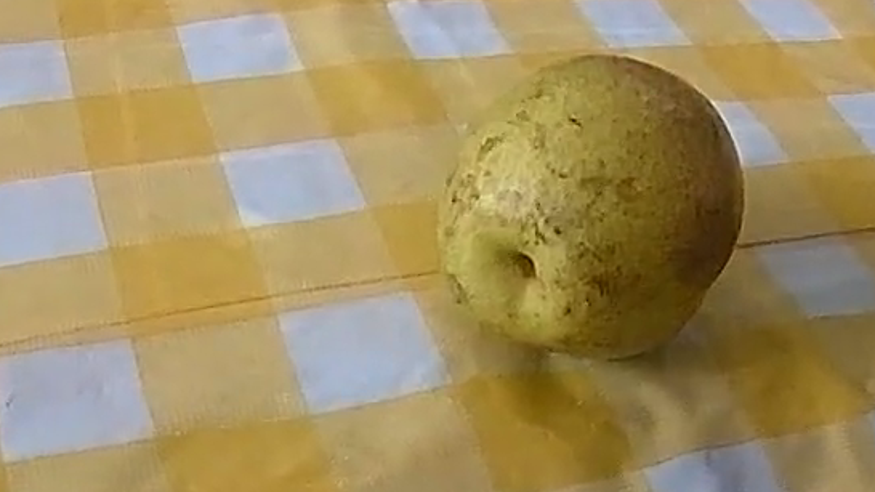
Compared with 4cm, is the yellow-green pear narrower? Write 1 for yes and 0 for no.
0

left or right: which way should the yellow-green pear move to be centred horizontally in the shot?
left

